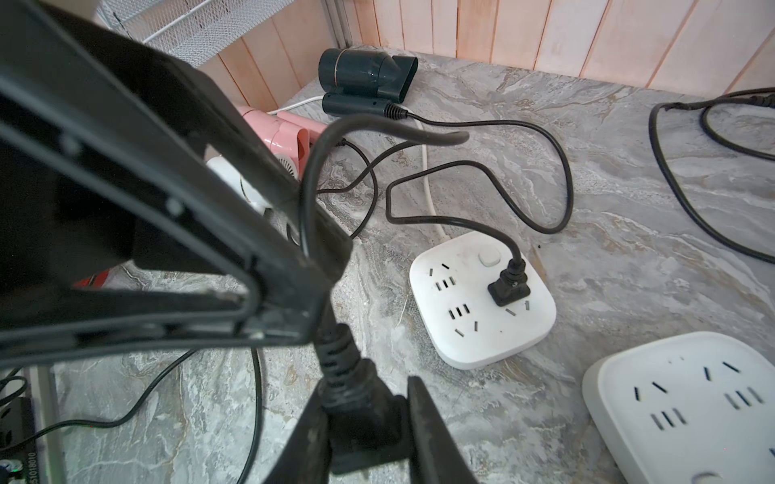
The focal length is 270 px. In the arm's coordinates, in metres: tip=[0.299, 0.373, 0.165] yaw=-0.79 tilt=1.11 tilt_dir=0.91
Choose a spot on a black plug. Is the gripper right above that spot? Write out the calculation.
Black plug: pixel (364, 432)
Going straight down, the gripper lands at: (373, 392)
Gap right in the picture ≈ 0.001 m
Gap up in the picture ≈ -0.011 m
Picture right, in the arm's axes = (cos(yaw), sin(yaw)) = (cos(-0.79), sin(-0.79)) = (0.704, -0.710)
Picture up, in the arm's axes = (-sin(yaw), cos(yaw)) = (0.710, 0.704)
Move = gap right · picture right + gap up · picture up = 0.001 · (0.704, -0.710) + (-0.011) · (0.710, 0.704) = (-0.007, -0.008) m
Target = tip + move = (0.299, 0.373) + (-0.007, -0.008) = (0.292, 0.365) m
Length of the move = √((-0.007)² + (-0.008)²) = 0.011 m
Lined up (within 0.02 m)? 0.011 < 0.02, so yes
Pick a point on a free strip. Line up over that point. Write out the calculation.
Free strip: pixel (687, 453)
Going straight down, the gripper lands at: (373, 392)
Gap right in the picture ≈ 0.148 m
Gap up in the picture ≈ -0.014 m
Picture right, in the arm's axes = (cos(yaw), sin(yaw)) = (cos(-0.79), sin(-0.79)) = (0.704, -0.710)
Picture up, in the arm's axes = (-sin(yaw), cos(yaw)) = (0.710, 0.704)
Move = gap right · picture right + gap up · picture up = 0.148 · (0.704, -0.710) + (-0.014) · (0.710, 0.704) = (0.094, -0.115) m
Target = tip + move = (0.299, 0.373) + (0.094, -0.115) = (0.393, 0.258) m
Length of the move = √(0.094² + (-0.115)²) = 0.149 m
Already lined up (within 0.02 m)? 0.149 ≥ 0.02, so no
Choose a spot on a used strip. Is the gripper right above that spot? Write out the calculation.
Used strip: pixel (482, 348)
Going straight down, the gripper lands at: (373, 392)
Gap right in the picture ≈ 0.053 m
Gap up in the picture ≈ 0.043 m
Picture right, in the arm's axes = (cos(yaw), sin(yaw)) = (cos(-0.79), sin(-0.79)) = (0.704, -0.710)
Picture up, in the arm's axes = (-sin(yaw), cos(yaw)) = (0.710, 0.704)
Move = gap right · picture right + gap up · picture up = 0.053 · (0.704, -0.710) + 0.043 · (0.710, 0.704) = (0.068, -0.007) m
Target = tip + move = (0.299, 0.373) + (0.068, -0.007) = (0.367, 0.366) m
Length of the move = √(0.068² + (-0.007)²) = 0.068 m
Lined up (within 0.02 m)? 0.068 ≥ 0.02, so no
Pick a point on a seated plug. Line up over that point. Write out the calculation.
Seated plug: pixel (507, 288)
Going straight down, the gripper lands at: (373, 392)
Gap right in the picture ≈ 0.077 m
Gap up in the picture ≈ 0.076 m
Picture right, in the arm's axes = (cos(yaw), sin(yaw)) = (cos(-0.79), sin(-0.79)) = (0.704, -0.710)
Picture up, in the arm's axes = (-sin(yaw), cos(yaw)) = (0.710, 0.704)
Move = gap right · picture right + gap up · picture up = 0.077 · (0.704, -0.710) + 0.076 · (0.710, 0.704) = (0.108, -0.001) m
Target = tip + move = (0.299, 0.373) + (0.108, -0.001) = (0.407, 0.372) m
Length of the move = √(0.108² + (-0.001)²) = 0.108 m
Already lined up (within 0.02 m)? 0.108 ≥ 0.02, so no
